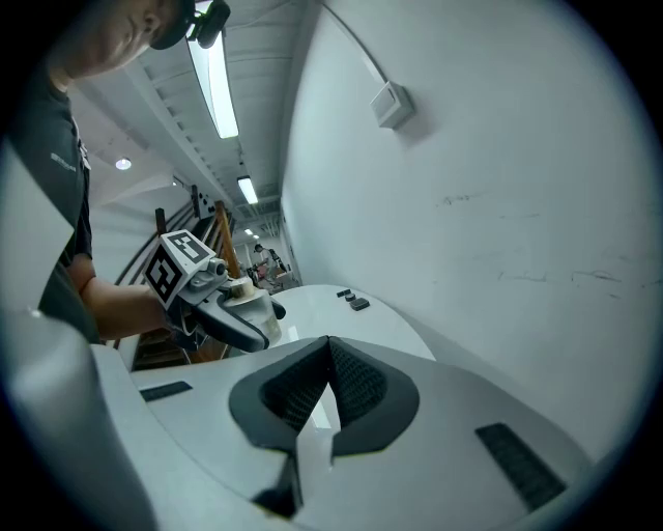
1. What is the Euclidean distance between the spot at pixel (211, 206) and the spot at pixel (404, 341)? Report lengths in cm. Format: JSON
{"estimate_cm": 636.6}
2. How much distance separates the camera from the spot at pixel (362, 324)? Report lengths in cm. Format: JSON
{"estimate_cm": 50.7}
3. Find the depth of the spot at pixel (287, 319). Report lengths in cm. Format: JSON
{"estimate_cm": 66.3}
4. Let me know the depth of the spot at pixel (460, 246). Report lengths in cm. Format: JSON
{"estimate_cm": 27.6}
